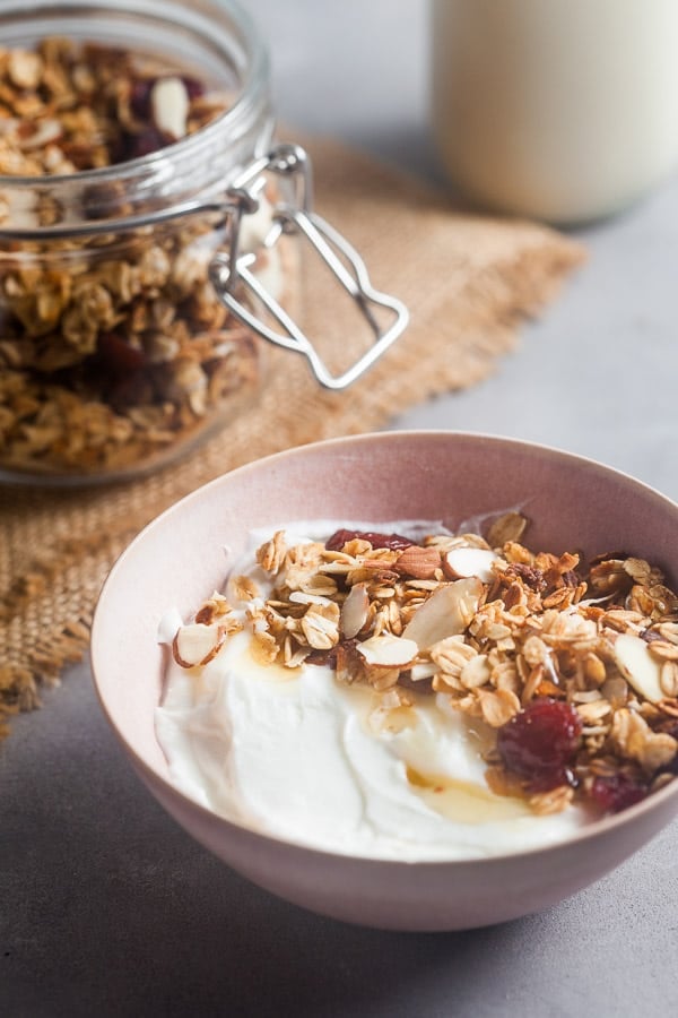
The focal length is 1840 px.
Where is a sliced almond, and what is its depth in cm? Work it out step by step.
Pixel: (444, 612)
Opposite edges: (408, 639), (480, 581)
Size in the image = sqrt((480 - 408)^2 + (639 - 581)^2) = 92 px
Real size ≈ 1.9 cm
Depth = focal length * real size / size in the image = 1840 * 1.9 / 92 = 38.0 cm
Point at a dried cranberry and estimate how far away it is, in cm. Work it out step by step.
Pixel: (541, 742)
Opposite edges: (530, 787), (557, 700)
Size in the image = sqrt((557 - 530)^2 + (787 - 700)^2) = 91 px
Real size ≈ 1.7 cm
Depth = focal length * real size / size in the image = 1840 * 1.7 / 91 = 34.4 cm
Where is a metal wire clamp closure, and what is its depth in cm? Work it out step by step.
Pixel: (322, 244)
Opposite edges: (245, 172), (361, 373)
Size in the image = sqrt((361 - 245)^2 + (373 - 172)^2) = 232 px
Real size ≈ 5.8 cm
Depth = focal length * real size / size in the image = 1840 * 5.8 / 232 = 46.0 cm
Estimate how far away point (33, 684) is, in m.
0.436
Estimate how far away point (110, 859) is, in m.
0.398
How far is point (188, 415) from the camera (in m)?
0.480
